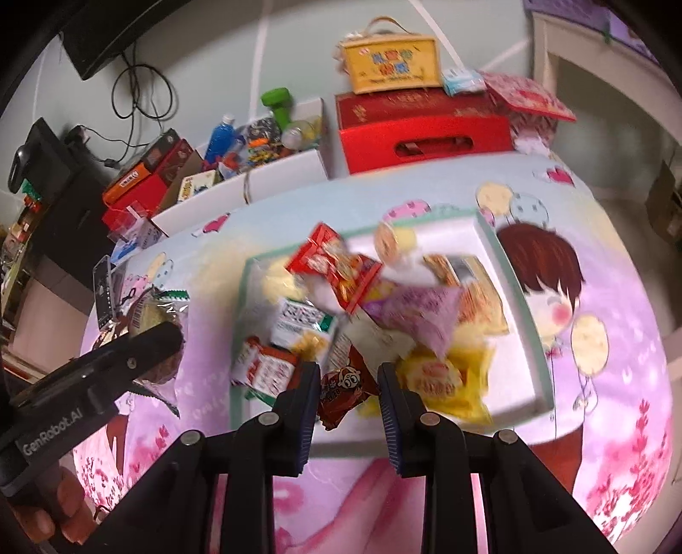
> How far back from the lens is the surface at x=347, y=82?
Around 491 mm.
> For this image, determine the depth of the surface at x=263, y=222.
Around 385 mm.
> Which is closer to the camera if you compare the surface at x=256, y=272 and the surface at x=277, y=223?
The surface at x=256, y=272.
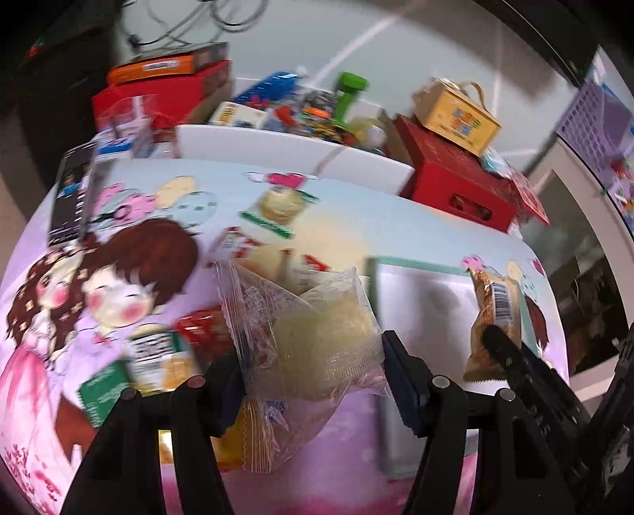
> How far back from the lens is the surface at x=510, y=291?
Around 146 mm.
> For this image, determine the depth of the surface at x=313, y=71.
Around 465 mm.
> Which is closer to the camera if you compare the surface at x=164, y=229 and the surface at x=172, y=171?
The surface at x=164, y=229.
